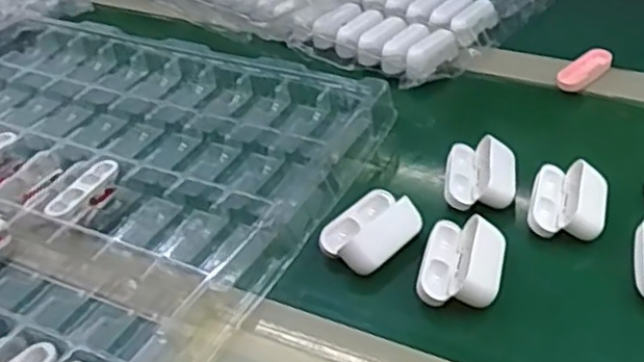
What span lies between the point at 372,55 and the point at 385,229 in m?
0.25

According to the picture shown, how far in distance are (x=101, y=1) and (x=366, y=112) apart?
50.1 cm

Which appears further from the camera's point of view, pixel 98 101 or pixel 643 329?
pixel 98 101

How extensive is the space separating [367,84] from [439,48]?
0.351ft

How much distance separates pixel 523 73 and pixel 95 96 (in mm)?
404

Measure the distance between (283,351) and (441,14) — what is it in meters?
0.40

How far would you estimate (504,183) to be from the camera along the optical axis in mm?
519

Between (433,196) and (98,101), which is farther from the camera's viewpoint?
(98,101)

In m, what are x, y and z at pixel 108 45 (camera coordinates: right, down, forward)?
(-0.214, -0.144, 0.762)

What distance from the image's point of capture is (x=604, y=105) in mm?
608

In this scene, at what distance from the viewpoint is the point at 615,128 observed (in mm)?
603

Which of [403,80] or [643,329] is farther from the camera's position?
[403,80]

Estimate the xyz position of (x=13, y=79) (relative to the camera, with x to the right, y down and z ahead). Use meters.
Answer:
(-0.297, -0.105, 0.750)

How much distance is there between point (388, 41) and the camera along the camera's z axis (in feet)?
2.23

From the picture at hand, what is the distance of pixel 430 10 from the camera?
2.342 feet

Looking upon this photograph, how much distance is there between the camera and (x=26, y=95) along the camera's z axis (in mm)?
746

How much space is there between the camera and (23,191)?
0.61 meters

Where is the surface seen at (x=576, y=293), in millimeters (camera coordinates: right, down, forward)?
(176, 78, 468)

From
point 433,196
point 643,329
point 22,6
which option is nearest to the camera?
point 643,329

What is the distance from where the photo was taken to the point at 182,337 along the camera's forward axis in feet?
1.55

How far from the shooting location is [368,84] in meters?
0.59

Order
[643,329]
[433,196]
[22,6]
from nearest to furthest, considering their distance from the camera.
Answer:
[643,329] → [433,196] → [22,6]

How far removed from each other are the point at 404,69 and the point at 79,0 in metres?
0.46
